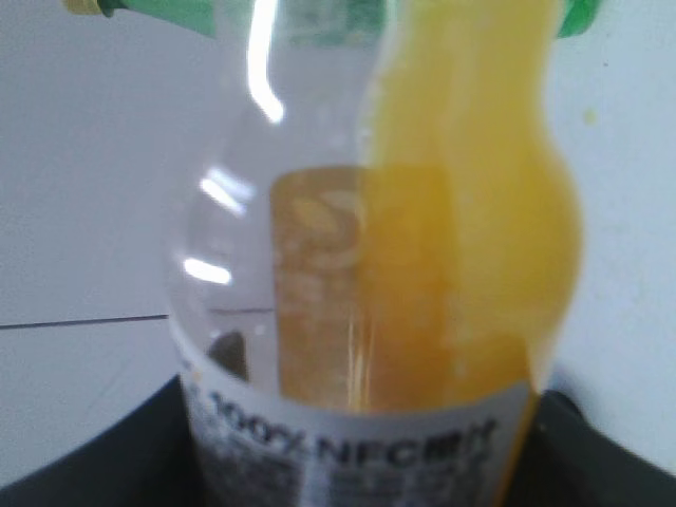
As far as I can tell, the point at (150, 68) is 15.6 in from the camera.
The camera is separated from the point at (36, 307) by 16.2 in.
Looking through the camera, the point at (173, 487) is about 3.0 in away.
Of the point at (627, 395) and the point at (571, 57), the lower depth value goes to the point at (627, 395).
